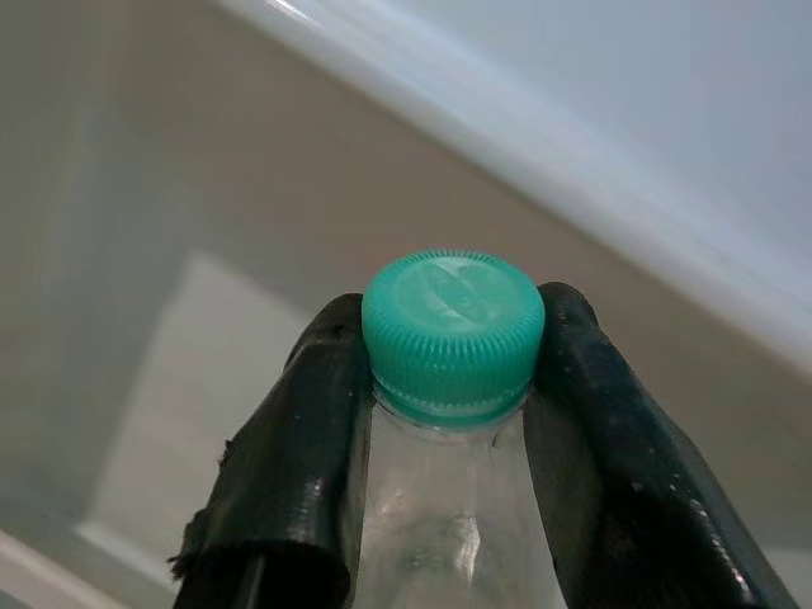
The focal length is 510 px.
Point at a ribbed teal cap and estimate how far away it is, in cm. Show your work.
Pixel: (452, 317)
Edges: (364, 339), (539, 339)
Size in the image = 539 - 364 = 175 px
True size: about 2.7 cm
Distance = focal length * true size / size in the image = 510 * 2.7 / 175 = 7.9 cm
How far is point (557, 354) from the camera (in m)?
0.074
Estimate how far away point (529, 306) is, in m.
0.081
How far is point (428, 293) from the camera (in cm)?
8.2
